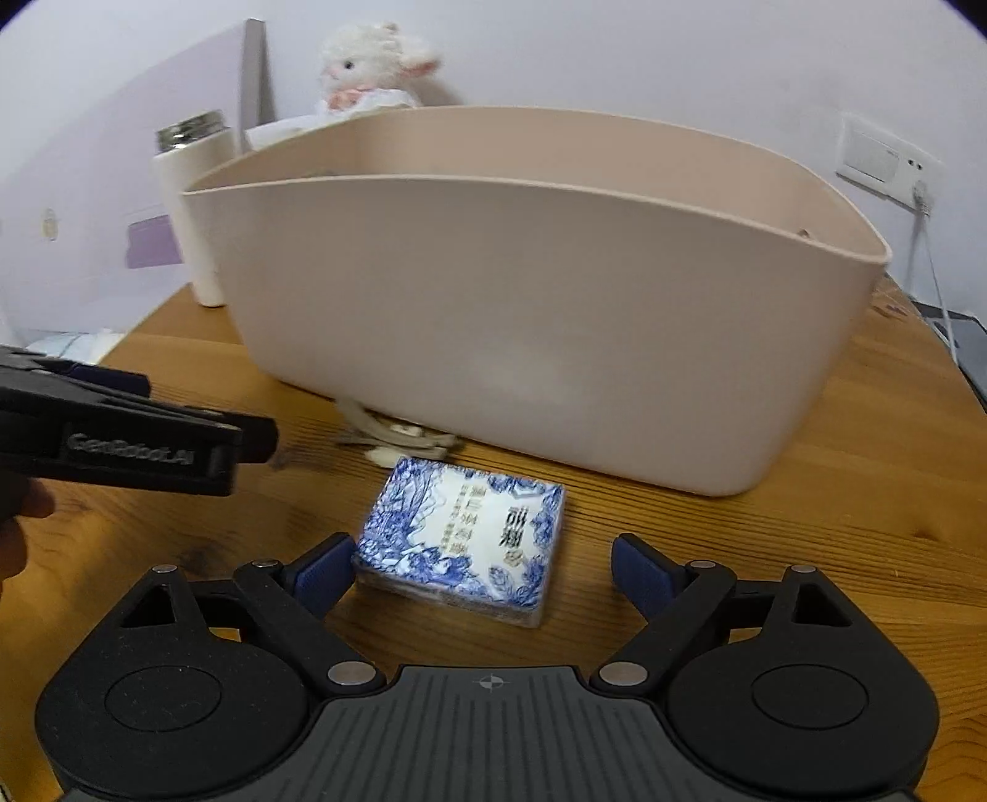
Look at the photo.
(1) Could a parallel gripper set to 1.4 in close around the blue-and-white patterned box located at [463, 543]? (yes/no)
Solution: No
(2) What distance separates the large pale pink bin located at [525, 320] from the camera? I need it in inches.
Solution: The depth of the large pale pink bin located at [525, 320] is 5.4 in.
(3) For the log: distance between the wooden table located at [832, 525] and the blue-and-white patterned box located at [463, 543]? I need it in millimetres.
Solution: The direct distance between the wooden table located at [832, 525] and the blue-and-white patterned box located at [463, 543] works out to 167 mm.
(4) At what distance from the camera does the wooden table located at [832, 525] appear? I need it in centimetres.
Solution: From the lens, the wooden table located at [832, 525] is about 16.6 cm away.
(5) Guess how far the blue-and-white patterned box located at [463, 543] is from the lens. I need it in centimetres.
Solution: The estimated depth of the blue-and-white patterned box located at [463, 543] from the camera is 14.6 cm.
